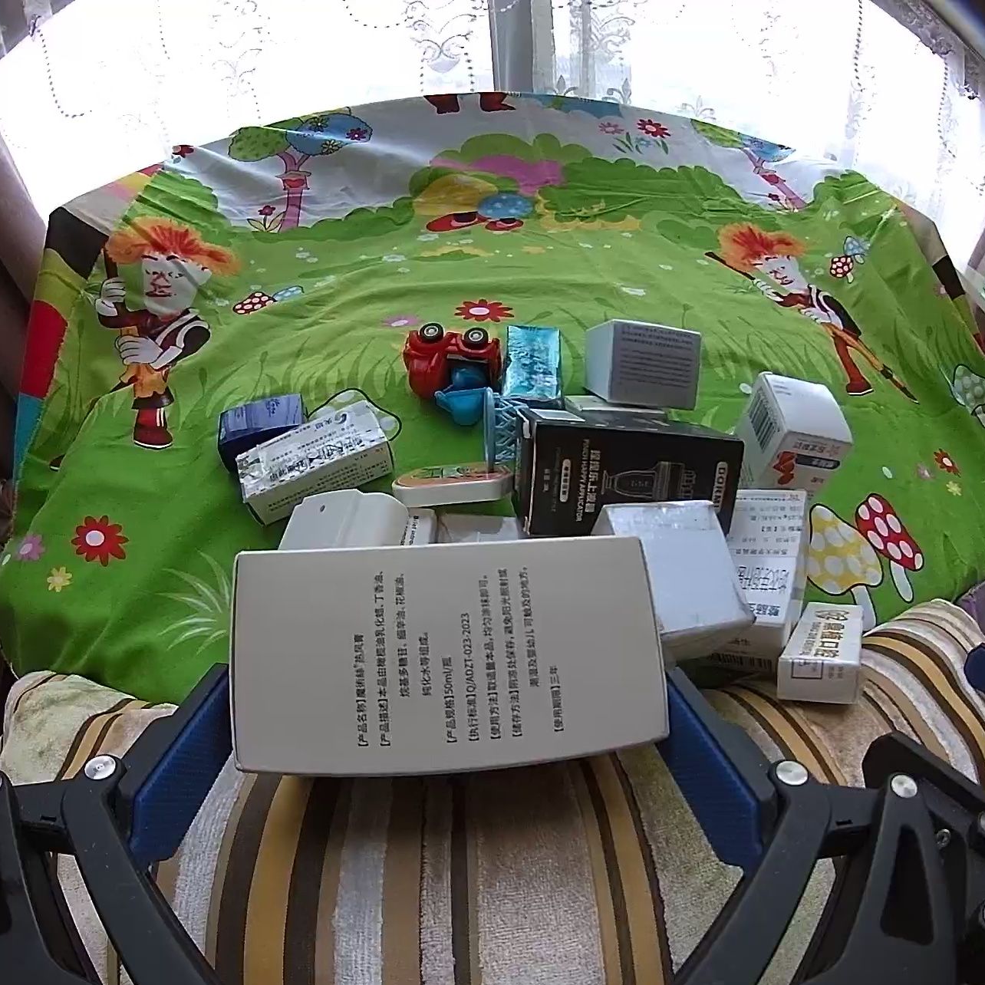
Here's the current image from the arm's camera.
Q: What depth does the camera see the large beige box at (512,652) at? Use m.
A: approx. 0.096m
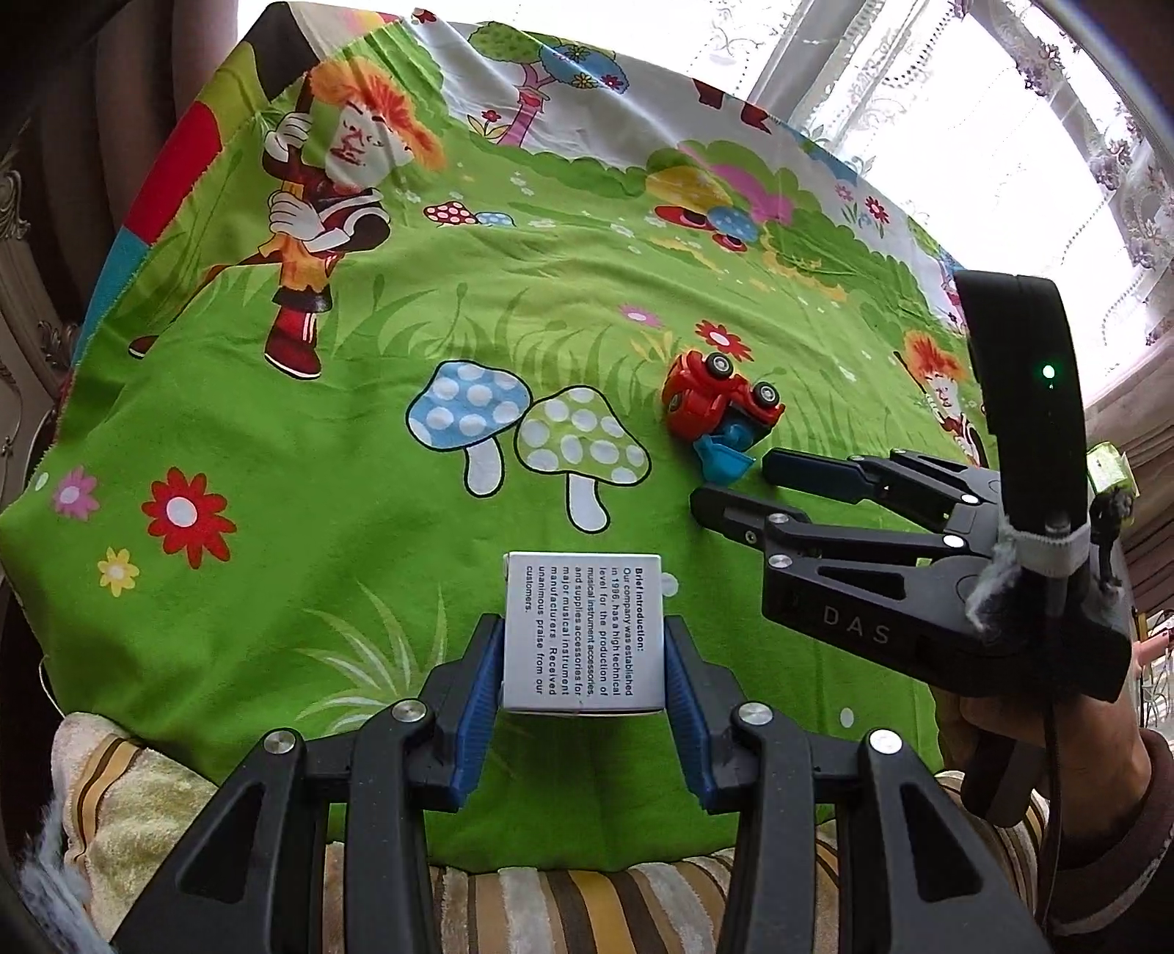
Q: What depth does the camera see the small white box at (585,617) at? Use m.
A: approx. 0.108m
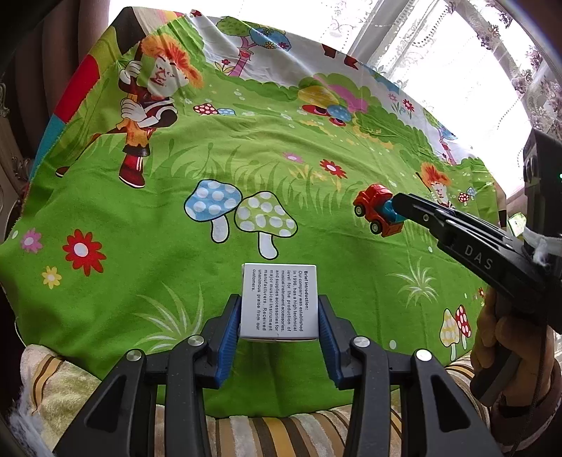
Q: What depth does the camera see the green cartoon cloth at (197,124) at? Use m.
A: approx. 0.218m
